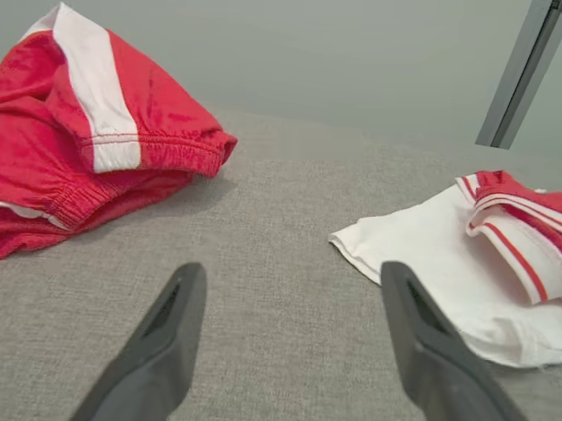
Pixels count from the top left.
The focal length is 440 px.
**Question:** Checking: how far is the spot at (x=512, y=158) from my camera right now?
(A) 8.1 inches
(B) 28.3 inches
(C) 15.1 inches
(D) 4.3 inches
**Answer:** C

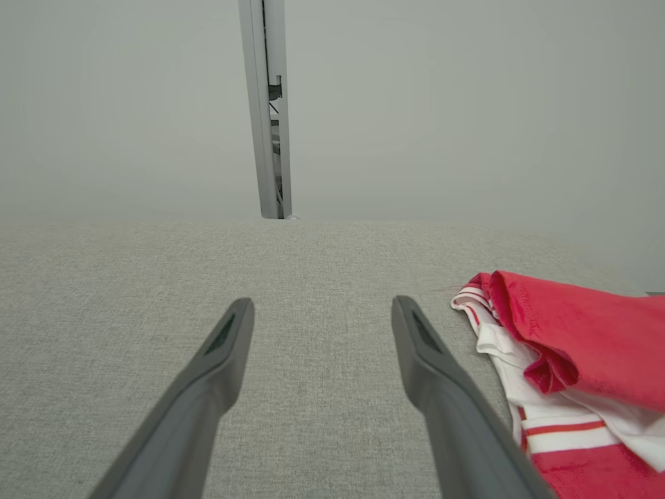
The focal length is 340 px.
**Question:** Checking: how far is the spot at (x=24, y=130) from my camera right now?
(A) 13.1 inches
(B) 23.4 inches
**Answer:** B

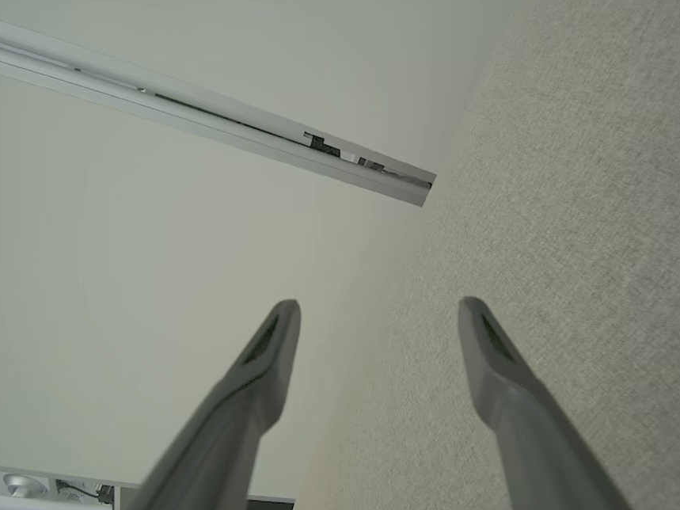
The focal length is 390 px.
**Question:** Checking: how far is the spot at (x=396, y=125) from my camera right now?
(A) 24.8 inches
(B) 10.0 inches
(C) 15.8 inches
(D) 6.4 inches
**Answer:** A

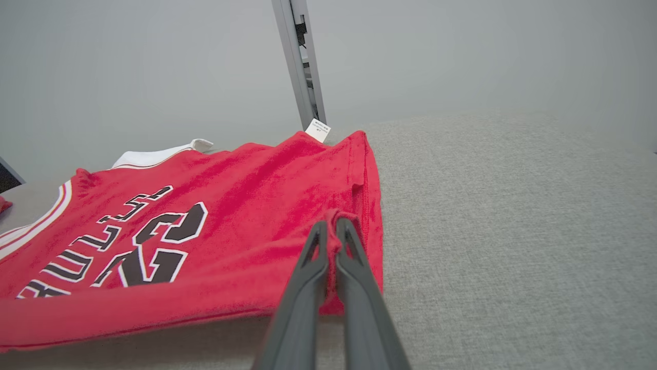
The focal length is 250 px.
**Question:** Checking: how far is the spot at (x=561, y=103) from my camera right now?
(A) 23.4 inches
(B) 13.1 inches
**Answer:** A

